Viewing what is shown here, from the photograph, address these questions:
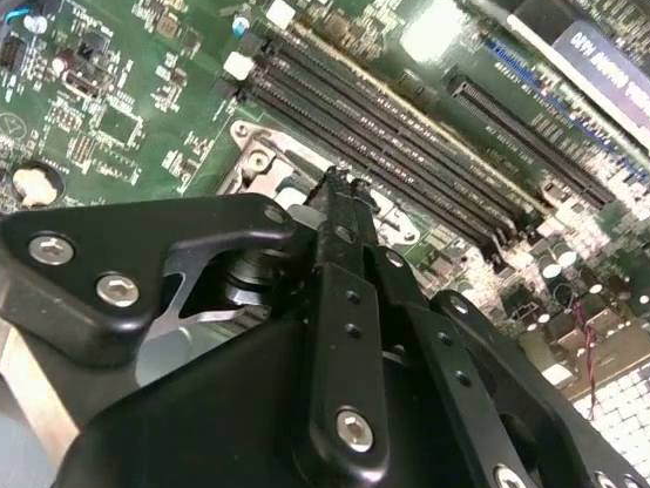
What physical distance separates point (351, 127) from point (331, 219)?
0.08 metres

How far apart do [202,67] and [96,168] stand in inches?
2.87

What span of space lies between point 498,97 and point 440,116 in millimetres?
23

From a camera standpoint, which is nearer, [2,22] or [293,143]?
[2,22]

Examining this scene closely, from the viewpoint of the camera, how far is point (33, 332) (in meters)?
0.07

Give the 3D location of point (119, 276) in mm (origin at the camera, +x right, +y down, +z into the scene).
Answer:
(-32, 5, 72)

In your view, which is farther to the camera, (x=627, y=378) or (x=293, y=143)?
(x=627, y=378)

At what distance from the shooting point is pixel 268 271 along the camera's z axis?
0.11 m

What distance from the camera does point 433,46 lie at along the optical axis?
0.571 feet

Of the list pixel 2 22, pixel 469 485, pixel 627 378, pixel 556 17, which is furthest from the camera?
pixel 627 378

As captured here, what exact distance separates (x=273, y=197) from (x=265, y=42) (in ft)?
0.23

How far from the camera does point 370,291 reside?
0.10 m

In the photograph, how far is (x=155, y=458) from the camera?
0.179ft

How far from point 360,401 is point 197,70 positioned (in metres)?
0.15

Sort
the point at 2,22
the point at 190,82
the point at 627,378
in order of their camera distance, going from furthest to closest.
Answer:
1. the point at 627,378
2. the point at 190,82
3. the point at 2,22

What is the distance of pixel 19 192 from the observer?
8.41 inches

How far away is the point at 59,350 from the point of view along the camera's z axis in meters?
0.07

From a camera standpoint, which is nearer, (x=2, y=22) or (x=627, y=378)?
(x=2, y=22)

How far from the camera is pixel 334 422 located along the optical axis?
2.49 inches

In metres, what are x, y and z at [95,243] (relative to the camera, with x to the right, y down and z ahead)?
(-0.038, 0.000, 0.075)

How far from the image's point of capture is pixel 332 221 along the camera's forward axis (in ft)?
0.41

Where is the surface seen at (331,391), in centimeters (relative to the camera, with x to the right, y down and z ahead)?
(0.1, 2.1, 6.8)
